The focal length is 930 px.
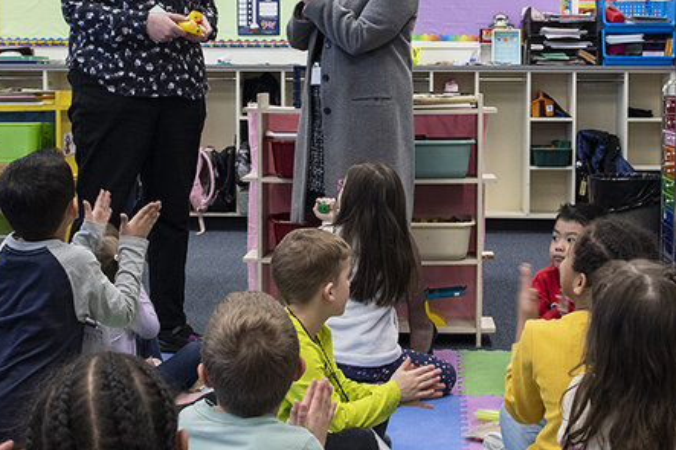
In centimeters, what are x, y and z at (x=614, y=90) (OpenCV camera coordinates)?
(183, -89, 602)

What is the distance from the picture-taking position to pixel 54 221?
6.88 ft

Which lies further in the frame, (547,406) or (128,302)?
(128,302)

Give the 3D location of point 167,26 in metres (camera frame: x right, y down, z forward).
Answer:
(-0.50, -0.58, 2.73)

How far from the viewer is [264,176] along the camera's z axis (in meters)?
3.30

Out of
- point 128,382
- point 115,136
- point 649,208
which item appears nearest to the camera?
point 128,382

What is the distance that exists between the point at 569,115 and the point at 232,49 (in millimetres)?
2307

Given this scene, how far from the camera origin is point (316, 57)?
3006mm

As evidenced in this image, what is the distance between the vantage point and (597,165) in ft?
18.9

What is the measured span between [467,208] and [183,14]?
121cm

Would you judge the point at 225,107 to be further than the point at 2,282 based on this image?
Yes

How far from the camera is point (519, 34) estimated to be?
19.2ft

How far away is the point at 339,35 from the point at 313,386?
159cm

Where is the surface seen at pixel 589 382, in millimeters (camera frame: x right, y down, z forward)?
(365, 226, 1360)

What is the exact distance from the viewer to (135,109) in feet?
9.30

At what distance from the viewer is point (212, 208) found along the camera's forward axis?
607 cm

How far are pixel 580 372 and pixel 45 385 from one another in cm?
91

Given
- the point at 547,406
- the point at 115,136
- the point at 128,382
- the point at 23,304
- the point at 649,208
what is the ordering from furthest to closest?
1. the point at 649,208
2. the point at 115,136
3. the point at 23,304
4. the point at 547,406
5. the point at 128,382

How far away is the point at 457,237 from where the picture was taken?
323 cm

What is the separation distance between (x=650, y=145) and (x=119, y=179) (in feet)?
13.7

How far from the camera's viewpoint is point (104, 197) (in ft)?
7.27

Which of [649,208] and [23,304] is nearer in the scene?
[23,304]

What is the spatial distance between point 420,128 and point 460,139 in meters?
0.14
